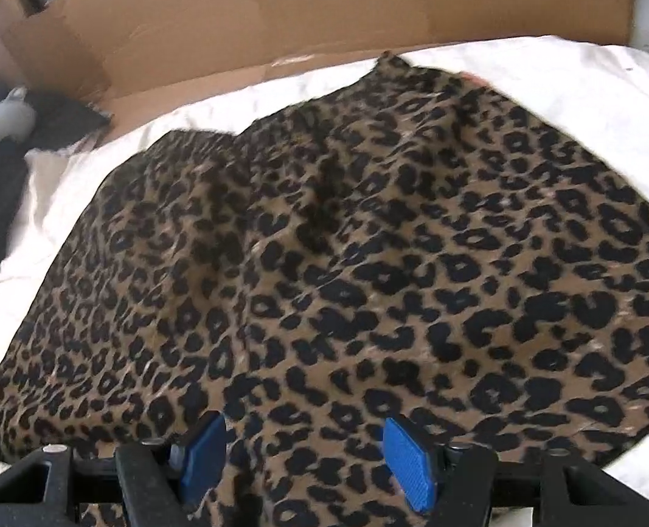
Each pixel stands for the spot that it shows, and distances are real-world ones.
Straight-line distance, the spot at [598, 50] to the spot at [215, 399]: eighteen inches.
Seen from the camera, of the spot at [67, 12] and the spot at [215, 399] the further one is the spot at [67, 12].
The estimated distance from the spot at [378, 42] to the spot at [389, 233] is twelve inches.
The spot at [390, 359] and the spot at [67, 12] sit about twenty-five inches from each other.
